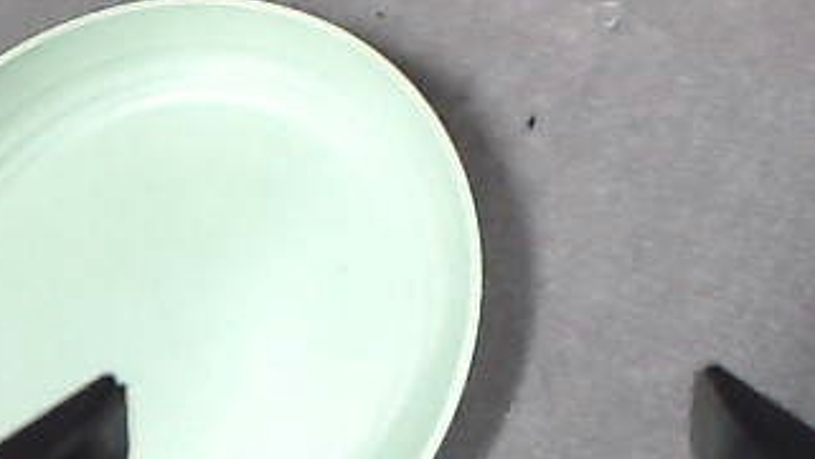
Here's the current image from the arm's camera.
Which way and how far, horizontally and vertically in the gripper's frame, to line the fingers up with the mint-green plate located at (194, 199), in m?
0.068 meters left, 0.077 meters down
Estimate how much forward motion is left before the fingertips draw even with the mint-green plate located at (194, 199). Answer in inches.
about 8.8 inches
